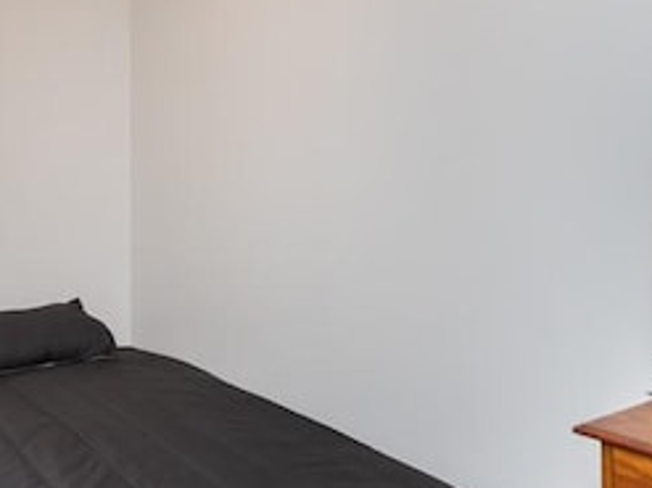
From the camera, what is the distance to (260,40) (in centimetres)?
264

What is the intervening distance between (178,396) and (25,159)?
1374mm

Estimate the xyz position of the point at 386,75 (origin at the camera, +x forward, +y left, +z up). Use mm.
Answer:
(2233, -158, 521)

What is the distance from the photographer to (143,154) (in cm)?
329

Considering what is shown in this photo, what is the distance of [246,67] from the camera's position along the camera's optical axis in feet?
8.91

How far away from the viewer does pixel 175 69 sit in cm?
307

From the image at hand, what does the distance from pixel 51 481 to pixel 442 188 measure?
1.35 metres

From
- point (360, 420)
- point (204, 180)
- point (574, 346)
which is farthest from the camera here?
point (204, 180)

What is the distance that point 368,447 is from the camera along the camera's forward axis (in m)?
2.28

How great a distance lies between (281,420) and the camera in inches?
92.5

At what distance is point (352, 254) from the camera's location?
7.80 feet

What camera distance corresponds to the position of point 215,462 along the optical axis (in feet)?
6.47

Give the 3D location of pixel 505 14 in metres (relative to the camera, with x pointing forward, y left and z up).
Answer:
(1.95, -0.43, 0.60)

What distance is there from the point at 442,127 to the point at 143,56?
175 centimetres

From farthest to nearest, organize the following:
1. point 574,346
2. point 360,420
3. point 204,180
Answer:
point 204,180
point 360,420
point 574,346

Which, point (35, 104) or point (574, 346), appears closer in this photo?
point (574, 346)

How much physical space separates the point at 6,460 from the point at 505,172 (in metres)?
1.58

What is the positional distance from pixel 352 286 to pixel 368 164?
1.30 ft

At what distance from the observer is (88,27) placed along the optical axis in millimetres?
3183

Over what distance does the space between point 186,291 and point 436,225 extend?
135 cm

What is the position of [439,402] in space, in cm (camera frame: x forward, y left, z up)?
(217, -28, -44)

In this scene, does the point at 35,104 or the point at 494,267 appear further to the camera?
the point at 35,104

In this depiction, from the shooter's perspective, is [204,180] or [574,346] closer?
[574,346]
